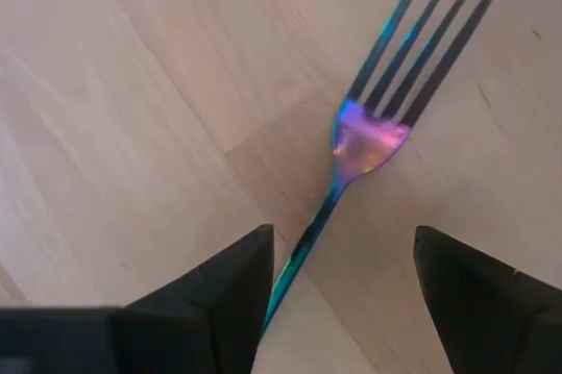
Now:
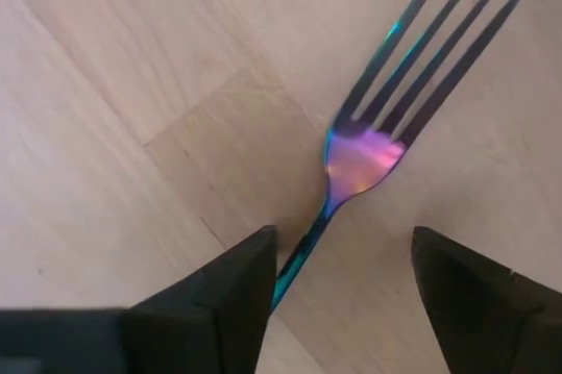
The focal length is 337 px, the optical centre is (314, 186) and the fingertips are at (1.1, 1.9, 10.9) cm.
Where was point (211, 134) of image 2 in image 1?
[285, 146]
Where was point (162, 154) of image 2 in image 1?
[240, 162]
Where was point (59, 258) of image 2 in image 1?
[143, 253]
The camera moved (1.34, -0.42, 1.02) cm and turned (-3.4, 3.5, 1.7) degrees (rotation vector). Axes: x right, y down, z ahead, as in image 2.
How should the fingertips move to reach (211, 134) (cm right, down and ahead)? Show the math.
Match in image 1: (285, 146)
Lens distortion: small
Without the rotation = (285, 146) rotated by (3.4, -3.5, -1.7) degrees = (262, 126)
Shift in x = 262 − 211 = 51 px
Pixels from centre = 262 − 314 = -52 px
Depth = (focal length × move right − pixels from centre × move ahead) / shift = (337 × 1.34 − (-52) × 1.02) / 51 = (451.58 − (-53.04)) / 51 = 504.62 / 51 = 9.9 cm
Right of the camera = (x − centre x) × depth / focal length = (211 − 314) × 9.9 / 337 = -3.0 cm
Down from the camera = (y − centre y) × depth / focal length = (134 − 186) × 9.9 / 337 = -1.5 cm
Offset = (right, down, depth) − fingertips = (-3.0, -1.5, 9.9) − (1.1, 1.9, 10.9) = (-4.1, -3.4, -1.0) cm
Is that point where the fingertips would close? no
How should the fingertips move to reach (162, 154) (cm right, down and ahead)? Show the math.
Match in image 1: (240, 162)
Lens distortion: small
Without the rotation = (240, 162) rotated by (3.4, -3.5, -1.7) degrees = (217, 144)
Shift in x = 217 − 162 = 55 px
Pixels from centre = 217 − 314 = -97 px
Depth = (focal length × move right − pixels from centre × move ahead) / shift = (337 × 1.34 − (-97) × 1.02) / 55 = (451.58 − (-98.94)) / 55 = 550.52 / 55 = 10.0 cm
Right of the camera = (x − centre x) × depth / focal length = (162 − 314) × 10.0 / 337 = -4.5 cm
Down from the camera = (y − centre y) × depth / focal length = (154 − 186) × 10.0 / 337 = -0.9 cm
Offset = (right, down, depth) − fingertips = (-4.5, -0.9, 10.0) − (1.1, 1.9, 10.9) = (-5.6, -2.8, -0.9) cm
Is that point where the fingertips would close? no
